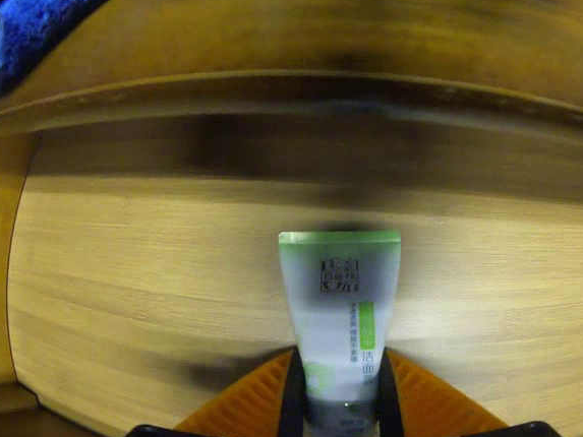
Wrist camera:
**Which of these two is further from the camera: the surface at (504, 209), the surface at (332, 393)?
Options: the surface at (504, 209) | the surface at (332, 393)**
the surface at (504, 209)

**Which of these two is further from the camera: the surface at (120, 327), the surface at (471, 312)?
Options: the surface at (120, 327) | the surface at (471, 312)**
the surface at (120, 327)

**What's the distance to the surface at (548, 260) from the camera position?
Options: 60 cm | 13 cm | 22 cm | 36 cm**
13 cm

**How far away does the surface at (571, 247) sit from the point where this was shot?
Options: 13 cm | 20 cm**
13 cm

